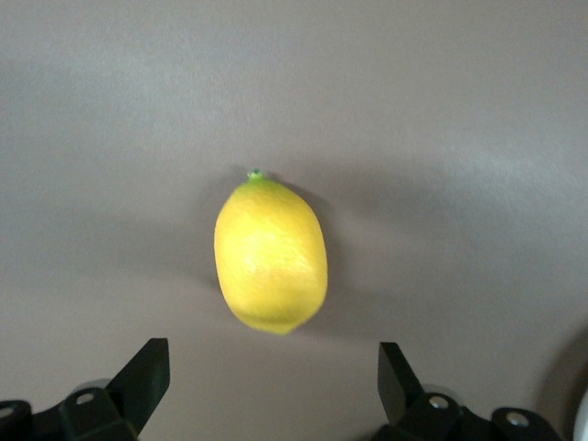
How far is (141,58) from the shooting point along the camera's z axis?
212mm

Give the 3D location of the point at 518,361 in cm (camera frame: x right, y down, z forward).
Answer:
(16.2, 10.0, 25.8)

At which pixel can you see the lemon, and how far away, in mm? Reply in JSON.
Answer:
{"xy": [271, 254], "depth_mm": 176}

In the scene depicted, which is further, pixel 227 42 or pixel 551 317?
pixel 551 317

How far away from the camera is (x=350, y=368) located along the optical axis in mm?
259

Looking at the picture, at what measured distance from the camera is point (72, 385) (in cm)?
26.3

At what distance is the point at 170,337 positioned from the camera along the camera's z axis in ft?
0.833

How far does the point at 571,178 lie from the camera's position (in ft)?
0.749

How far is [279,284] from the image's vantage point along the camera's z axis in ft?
0.589

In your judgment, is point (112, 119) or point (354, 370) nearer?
point (112, 119)

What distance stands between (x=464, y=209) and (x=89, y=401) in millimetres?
223

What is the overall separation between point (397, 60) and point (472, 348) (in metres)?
0.205

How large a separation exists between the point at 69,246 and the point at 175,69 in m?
0.137

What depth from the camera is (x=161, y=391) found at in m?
0.141

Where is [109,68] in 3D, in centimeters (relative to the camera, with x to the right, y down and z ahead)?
(-11.3, -9.4, 21.3)

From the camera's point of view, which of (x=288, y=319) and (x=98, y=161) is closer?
(x=288, y=319)

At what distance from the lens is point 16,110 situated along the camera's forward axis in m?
0.219

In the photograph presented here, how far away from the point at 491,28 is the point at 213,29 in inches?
6.48
